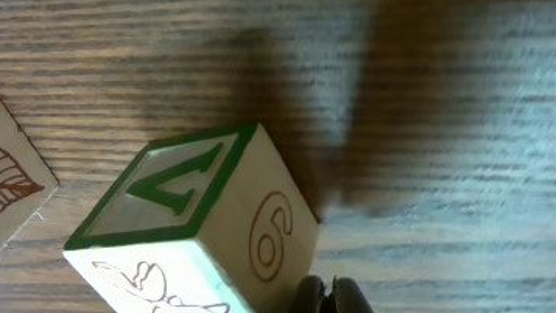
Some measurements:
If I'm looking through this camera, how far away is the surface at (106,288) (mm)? 97
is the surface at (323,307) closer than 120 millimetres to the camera Yes.
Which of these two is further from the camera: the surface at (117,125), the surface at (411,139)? surface at (117,125)
